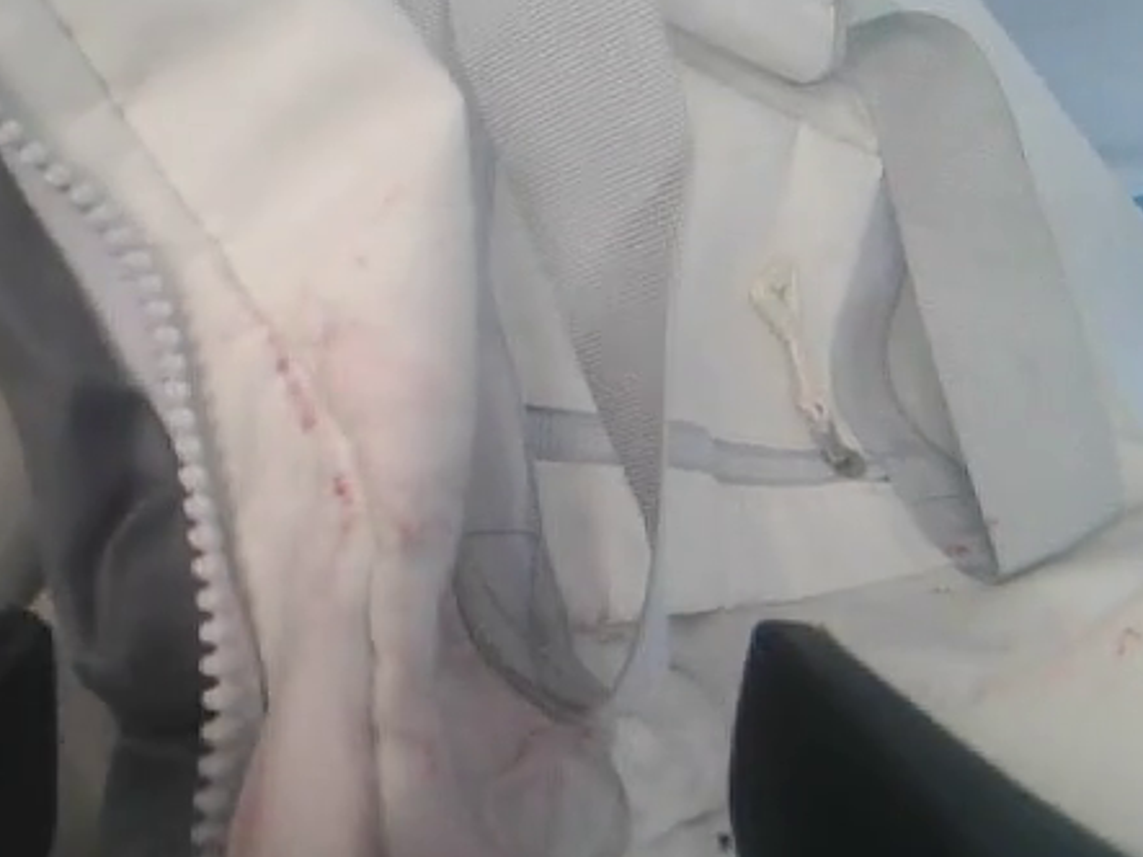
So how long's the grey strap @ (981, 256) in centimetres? 16.0cm
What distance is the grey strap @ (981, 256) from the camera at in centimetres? 36.7cm
